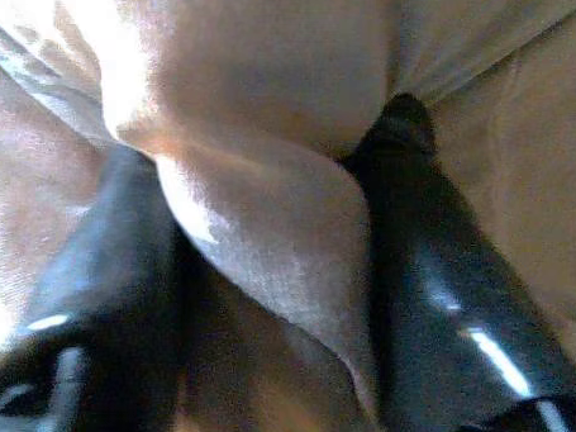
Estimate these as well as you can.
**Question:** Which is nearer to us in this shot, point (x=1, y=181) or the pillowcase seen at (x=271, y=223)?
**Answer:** The pillowcase seen at (x=271, y=223) is nearer the lens.

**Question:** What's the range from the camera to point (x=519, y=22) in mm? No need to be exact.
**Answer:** About 86 mm from the camera.

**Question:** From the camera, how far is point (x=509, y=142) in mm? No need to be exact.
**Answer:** Close to 102 mm.

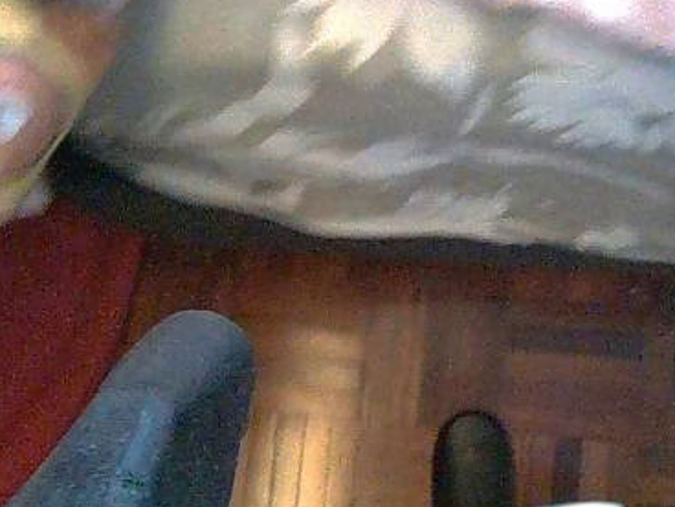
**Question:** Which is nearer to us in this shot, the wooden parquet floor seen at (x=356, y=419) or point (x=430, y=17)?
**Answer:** Point (x=430, y=17) is nearer the lens.

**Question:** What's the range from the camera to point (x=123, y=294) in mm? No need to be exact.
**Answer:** About 615 mm from the camera.

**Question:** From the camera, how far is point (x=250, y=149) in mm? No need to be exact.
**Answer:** Close to 388 mm.

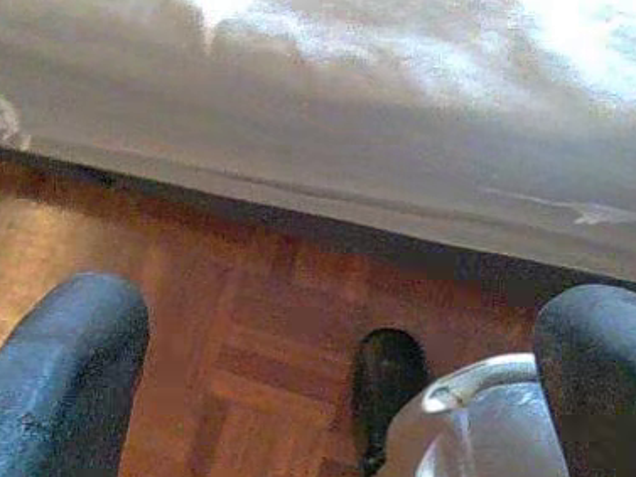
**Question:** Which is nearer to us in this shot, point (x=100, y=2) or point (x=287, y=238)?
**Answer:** Point (x=100, y=2) is nearer the lens.

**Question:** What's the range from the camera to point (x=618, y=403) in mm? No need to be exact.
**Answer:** About 81 mm from the camera.

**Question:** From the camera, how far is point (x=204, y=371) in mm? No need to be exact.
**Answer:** Close to 697 mm.

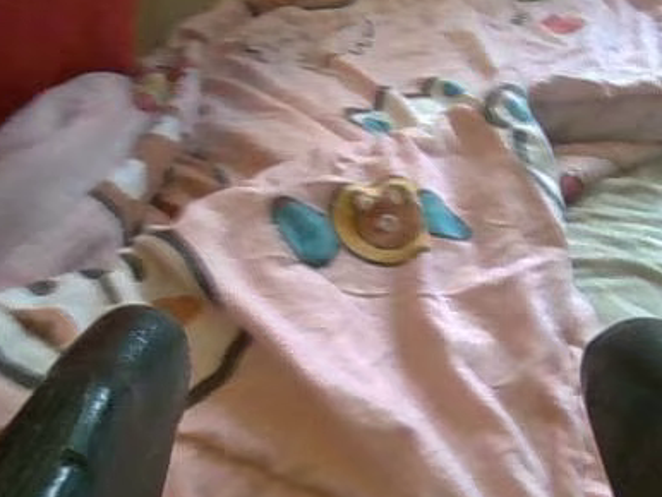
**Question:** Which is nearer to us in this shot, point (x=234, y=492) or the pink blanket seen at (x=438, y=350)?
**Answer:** Point (x=234, y=492) is nearer the lens.

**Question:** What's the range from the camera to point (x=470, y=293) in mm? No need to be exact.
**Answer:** About 432 mm from the camera.

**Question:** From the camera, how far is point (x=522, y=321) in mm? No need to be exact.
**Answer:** Close to 416 mm.

